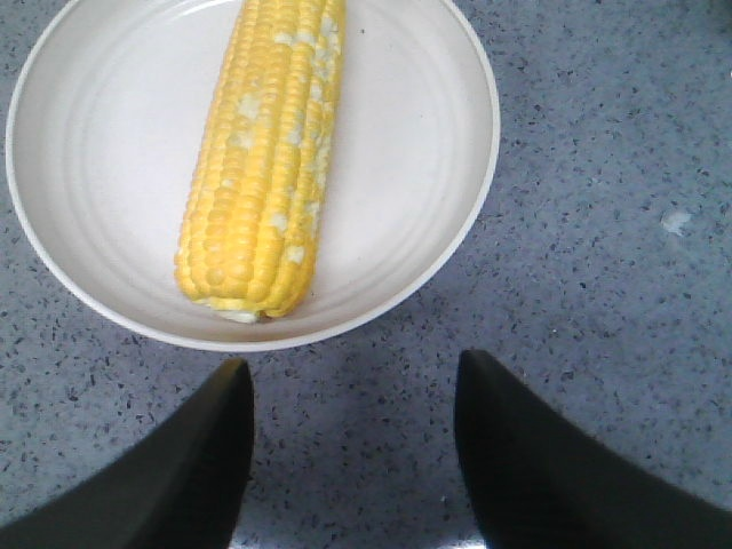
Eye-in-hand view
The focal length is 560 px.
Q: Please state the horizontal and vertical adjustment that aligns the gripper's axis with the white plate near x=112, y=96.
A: Move the gripper 4.0 in to the left and 1.7 in up.
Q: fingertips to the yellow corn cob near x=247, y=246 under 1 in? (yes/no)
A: No
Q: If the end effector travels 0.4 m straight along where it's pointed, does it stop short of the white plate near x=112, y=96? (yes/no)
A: No
